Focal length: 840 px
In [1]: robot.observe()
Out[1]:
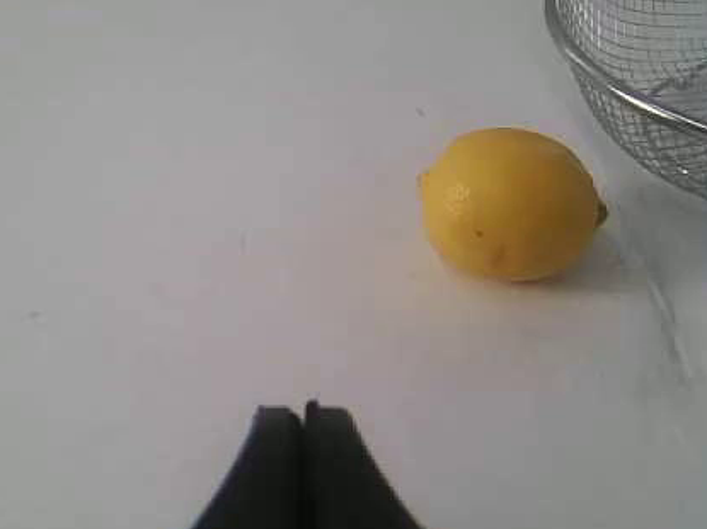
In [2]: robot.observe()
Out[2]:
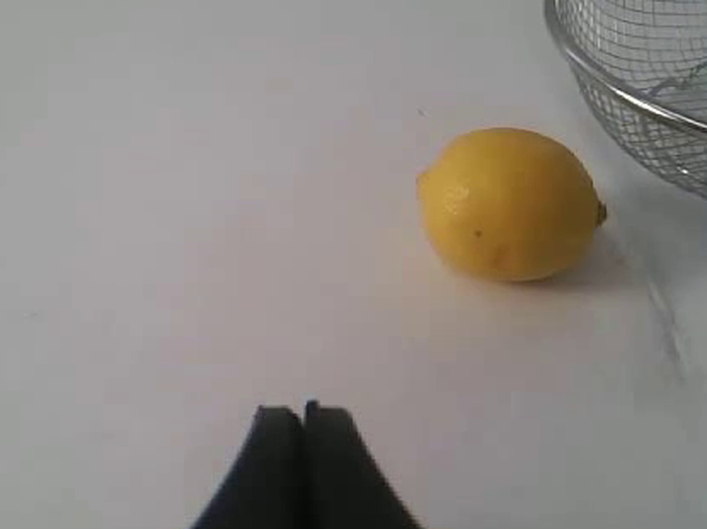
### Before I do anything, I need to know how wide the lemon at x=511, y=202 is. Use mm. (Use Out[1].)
63 millimeters.

